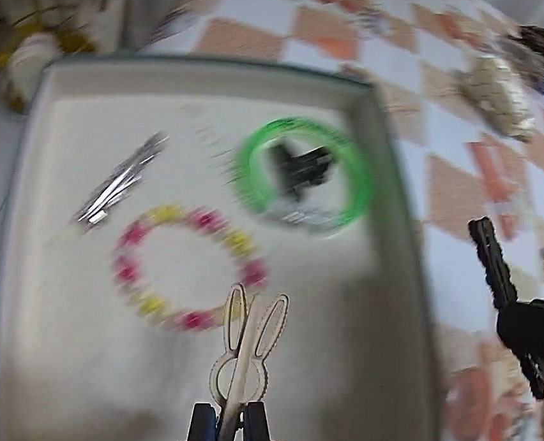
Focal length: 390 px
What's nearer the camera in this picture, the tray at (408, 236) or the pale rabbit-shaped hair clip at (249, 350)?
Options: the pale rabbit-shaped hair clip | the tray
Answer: the pale rabbit-shaped hair clip
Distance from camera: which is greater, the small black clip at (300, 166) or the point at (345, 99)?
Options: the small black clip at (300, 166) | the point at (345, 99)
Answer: the point at (345, 99)
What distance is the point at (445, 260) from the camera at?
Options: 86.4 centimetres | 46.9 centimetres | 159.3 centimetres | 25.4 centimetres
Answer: 25.4 centimetres
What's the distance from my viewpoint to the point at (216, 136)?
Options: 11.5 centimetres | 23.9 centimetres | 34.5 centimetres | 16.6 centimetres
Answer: 23.9 centimetres
